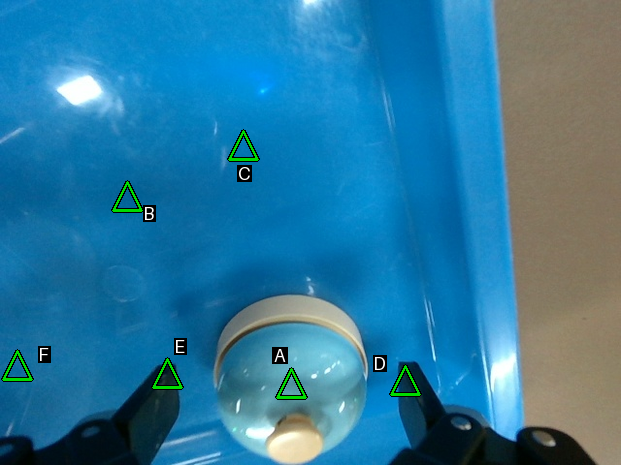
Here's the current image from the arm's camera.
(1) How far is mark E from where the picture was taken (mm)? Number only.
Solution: 139
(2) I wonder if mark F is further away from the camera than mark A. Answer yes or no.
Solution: Yes
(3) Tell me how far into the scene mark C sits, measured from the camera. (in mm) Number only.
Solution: 130
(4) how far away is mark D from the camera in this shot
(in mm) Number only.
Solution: 136
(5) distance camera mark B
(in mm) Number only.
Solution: 135
